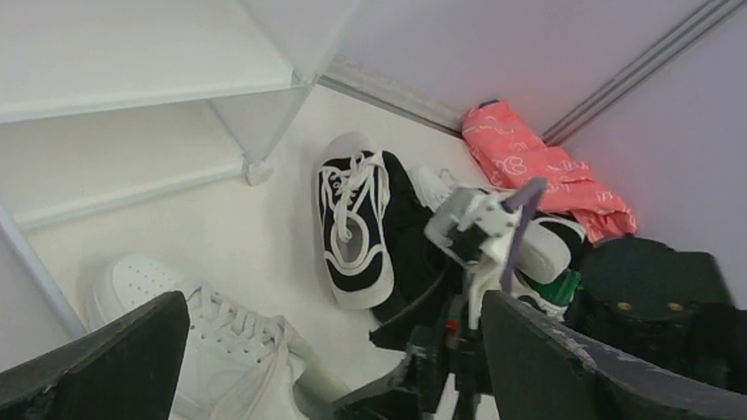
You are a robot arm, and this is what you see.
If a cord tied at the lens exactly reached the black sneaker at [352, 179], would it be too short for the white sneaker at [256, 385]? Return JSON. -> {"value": "no"}
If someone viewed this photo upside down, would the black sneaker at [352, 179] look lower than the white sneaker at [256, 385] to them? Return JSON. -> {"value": "yes"}
